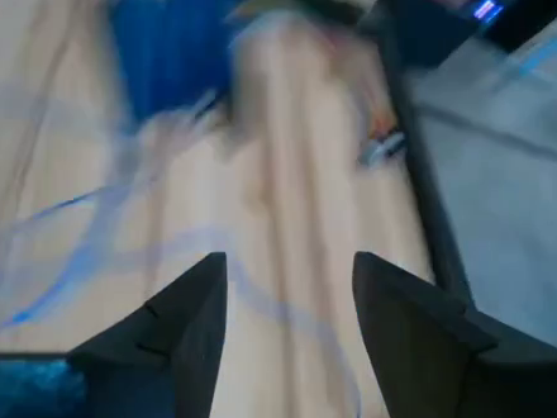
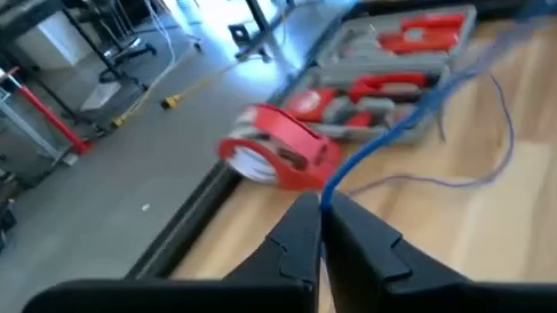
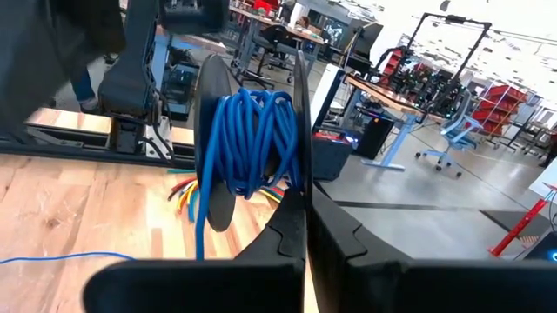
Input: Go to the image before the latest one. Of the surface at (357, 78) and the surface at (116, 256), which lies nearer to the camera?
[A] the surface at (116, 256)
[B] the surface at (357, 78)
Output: B
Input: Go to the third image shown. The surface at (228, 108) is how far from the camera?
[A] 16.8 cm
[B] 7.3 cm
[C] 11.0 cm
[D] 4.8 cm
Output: C
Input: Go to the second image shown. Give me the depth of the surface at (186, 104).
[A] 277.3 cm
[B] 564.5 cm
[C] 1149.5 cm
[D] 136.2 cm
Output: A
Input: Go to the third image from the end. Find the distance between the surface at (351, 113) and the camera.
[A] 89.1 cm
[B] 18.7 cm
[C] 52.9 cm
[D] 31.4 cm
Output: C
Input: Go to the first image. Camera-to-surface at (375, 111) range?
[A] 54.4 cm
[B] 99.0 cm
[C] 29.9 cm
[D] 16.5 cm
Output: A
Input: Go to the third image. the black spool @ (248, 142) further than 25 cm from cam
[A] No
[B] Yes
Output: A
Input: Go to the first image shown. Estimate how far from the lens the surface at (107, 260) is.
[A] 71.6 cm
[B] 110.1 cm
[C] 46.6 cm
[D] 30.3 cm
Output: D
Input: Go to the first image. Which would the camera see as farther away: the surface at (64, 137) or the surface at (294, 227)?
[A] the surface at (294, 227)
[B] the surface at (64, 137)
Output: A
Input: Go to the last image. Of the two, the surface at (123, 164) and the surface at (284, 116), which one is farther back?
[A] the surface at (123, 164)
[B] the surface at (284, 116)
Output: A
